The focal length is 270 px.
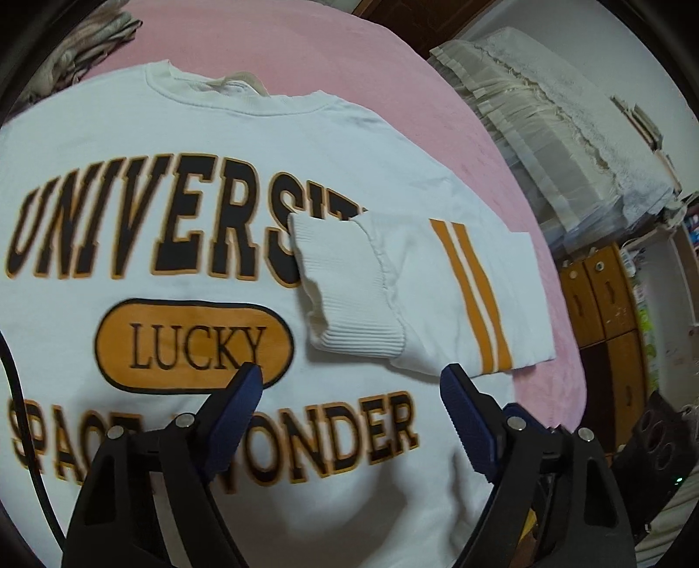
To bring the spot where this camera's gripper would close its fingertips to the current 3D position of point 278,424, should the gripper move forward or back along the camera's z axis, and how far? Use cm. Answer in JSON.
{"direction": "back", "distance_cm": 2.3}

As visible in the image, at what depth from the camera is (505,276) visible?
0.258m

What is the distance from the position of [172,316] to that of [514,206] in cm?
51.3

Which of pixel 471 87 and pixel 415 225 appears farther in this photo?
pixel 471 87

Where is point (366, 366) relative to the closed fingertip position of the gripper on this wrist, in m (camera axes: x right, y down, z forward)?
(0.010, 0.003, 0.011)

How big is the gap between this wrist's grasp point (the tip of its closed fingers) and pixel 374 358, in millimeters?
22

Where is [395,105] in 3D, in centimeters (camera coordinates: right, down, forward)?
(6.9, -27.3, 31.1)

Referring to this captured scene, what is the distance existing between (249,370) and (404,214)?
17.0 cm

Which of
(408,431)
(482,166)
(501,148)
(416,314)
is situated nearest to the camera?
(408,431)

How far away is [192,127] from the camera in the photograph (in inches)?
5.38

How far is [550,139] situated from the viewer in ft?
2.454

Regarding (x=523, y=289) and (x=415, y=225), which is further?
(x=523, y=289)

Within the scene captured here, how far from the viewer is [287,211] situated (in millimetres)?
152

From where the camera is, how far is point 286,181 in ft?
0.528

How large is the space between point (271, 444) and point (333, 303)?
0.073 meters

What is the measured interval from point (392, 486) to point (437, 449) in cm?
4.2

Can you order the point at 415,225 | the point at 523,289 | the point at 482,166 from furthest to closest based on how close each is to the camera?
the point at 482,166
the point at 523,289
the point at 415,225

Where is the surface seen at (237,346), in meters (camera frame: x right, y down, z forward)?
(-0.050, 0.023, 0.112)

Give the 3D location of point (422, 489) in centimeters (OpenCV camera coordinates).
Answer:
(4.6, 12.0, 13.1)

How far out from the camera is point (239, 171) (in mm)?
145

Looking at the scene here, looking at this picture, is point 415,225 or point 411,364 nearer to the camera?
point 411,364

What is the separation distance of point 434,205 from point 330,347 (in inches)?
7.10

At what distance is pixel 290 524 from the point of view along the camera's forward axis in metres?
0.090

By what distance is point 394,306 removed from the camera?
16.1 cm

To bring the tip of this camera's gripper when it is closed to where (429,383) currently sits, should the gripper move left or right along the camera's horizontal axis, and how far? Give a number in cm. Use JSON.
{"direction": "right", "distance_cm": 5.3}

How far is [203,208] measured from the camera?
0.412ft

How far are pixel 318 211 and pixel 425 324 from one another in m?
0.101
